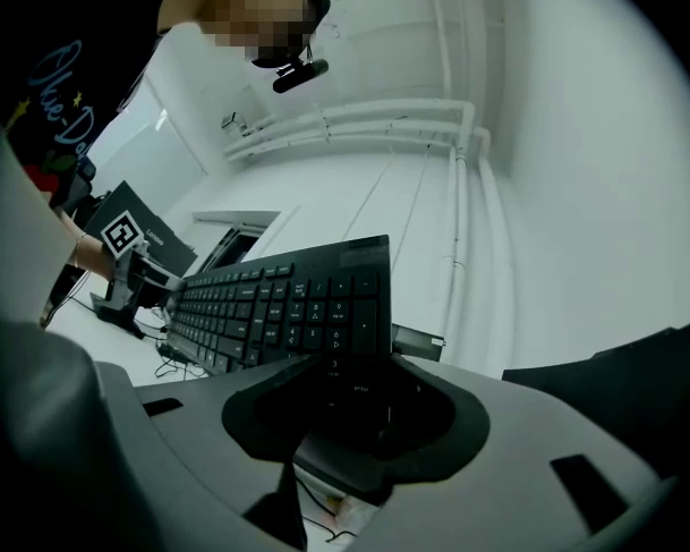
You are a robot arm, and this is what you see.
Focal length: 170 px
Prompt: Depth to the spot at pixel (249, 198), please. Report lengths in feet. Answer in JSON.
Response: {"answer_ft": 4.9}

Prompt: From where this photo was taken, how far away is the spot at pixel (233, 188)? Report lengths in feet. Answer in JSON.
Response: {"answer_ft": 6.2}

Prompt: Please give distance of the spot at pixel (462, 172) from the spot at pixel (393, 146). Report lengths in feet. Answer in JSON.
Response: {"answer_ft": 2.5}

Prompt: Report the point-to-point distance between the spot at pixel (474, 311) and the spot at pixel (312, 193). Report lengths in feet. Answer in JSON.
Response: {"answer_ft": 4.1}

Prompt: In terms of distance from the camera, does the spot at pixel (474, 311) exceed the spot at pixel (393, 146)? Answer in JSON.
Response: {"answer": false}

